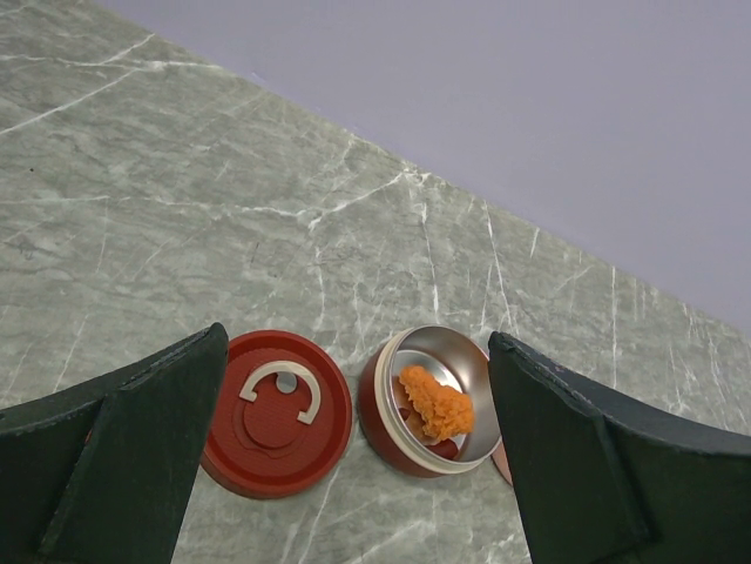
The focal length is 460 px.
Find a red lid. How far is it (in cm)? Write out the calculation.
Pixel: (279, 431)
Edges: (263, 497), (302, 337)
Apparent size = √((302 − 263)² + (497 − 337)²) = 165 px
Physical size ≈ 11.4 cm
Depth = focal length × physical size / apparent size = 460 × 11.4 / 165 = 31.8 cm
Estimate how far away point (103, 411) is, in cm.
8.4
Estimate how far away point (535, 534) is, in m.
0.105
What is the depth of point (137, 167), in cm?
37.9
